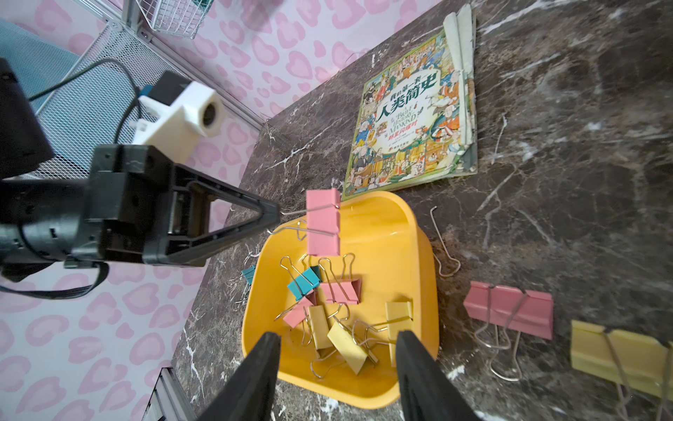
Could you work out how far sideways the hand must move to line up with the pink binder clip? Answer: Left 1.0 cm.
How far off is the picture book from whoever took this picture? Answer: 31.9 cm.
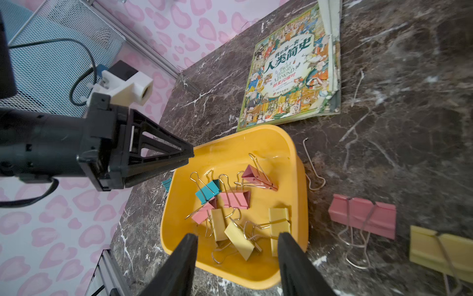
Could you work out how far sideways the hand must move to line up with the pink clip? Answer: Right 11.9 cm.
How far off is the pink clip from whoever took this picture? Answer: 15.5 cm.
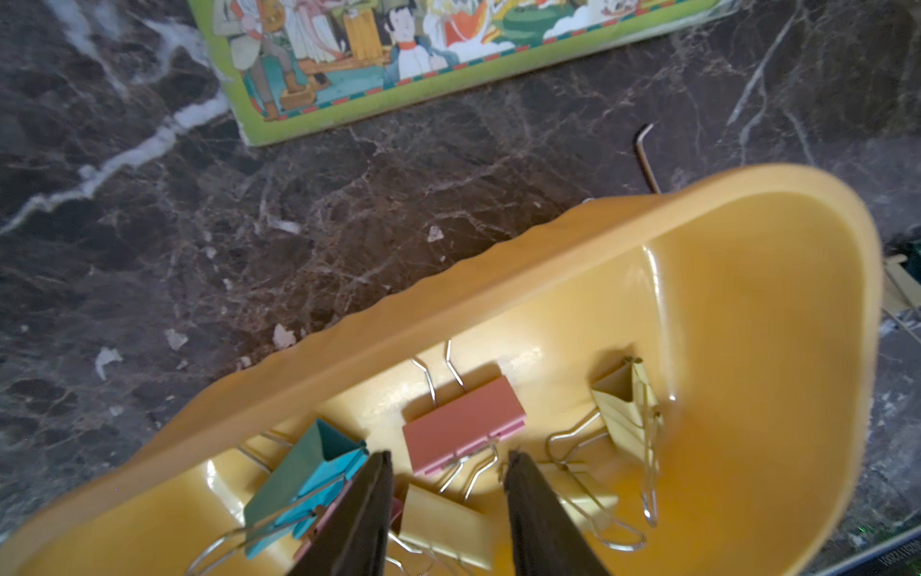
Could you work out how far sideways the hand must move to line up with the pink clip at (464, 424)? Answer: Right 0.6 cm.
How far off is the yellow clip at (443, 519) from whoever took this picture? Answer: 14.9 cm.
